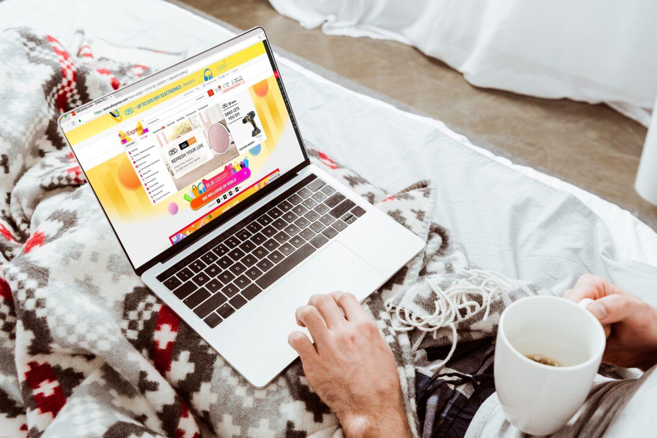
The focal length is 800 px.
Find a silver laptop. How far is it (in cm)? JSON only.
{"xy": [230, 201], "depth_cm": 103.1}
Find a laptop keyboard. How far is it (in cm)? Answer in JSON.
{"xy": [260, 249], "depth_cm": 100.5}
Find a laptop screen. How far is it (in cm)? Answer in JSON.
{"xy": [186, 144], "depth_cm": 97.3}
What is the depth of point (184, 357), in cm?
91.7
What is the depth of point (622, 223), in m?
1.177
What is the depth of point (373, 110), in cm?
133.9
